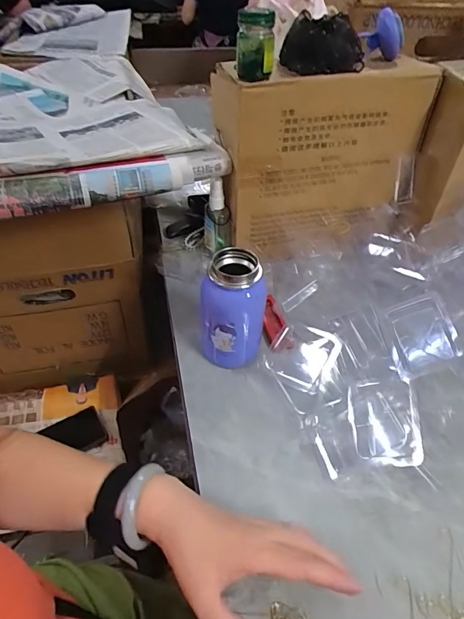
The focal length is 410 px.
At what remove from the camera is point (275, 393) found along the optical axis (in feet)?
1.573

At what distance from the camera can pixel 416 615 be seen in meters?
0.335

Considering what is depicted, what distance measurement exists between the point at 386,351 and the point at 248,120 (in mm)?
338

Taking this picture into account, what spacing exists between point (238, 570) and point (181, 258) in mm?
476

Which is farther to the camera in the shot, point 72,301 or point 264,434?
point 72,301

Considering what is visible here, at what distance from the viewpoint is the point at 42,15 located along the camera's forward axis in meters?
1.362

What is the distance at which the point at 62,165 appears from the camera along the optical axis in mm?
513

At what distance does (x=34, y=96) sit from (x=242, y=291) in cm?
70.4

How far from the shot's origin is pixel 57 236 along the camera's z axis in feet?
2.060

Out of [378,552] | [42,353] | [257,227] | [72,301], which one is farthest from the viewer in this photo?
[42,353]

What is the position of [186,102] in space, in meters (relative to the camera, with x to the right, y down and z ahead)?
(-0.155, -0.706, 1.388)

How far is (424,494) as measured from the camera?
406mm

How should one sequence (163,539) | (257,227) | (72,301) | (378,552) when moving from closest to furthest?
(163,539), (378,552), (257,227), (72,301)

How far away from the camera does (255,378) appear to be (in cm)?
49.7

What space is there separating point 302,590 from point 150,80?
1601 millimetres

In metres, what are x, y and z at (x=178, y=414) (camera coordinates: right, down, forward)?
(-0.108, 0.212, 0.824)

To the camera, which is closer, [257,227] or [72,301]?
[257,227]

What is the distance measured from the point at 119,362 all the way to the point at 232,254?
0.486 meters

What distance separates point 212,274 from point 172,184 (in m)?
0.190

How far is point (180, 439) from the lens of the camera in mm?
827

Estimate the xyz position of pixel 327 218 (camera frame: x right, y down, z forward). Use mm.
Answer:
(153, -145, 649)

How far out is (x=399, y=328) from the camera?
1.648 ft
